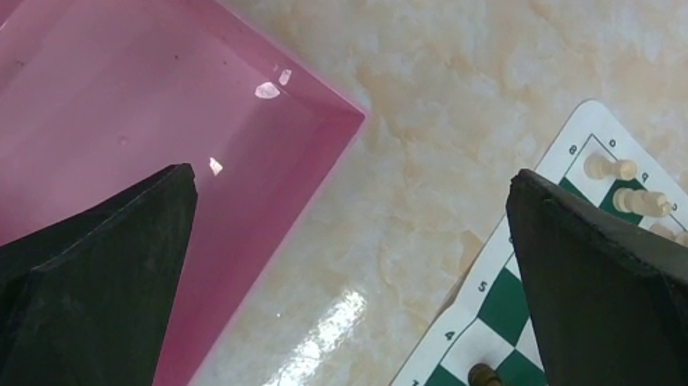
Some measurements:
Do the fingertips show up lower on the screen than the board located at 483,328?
no

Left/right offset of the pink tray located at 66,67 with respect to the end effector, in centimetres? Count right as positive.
-14.1

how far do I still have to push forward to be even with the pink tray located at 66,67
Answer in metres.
0.108

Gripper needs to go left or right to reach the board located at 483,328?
right

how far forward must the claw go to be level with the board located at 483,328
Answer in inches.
1.4

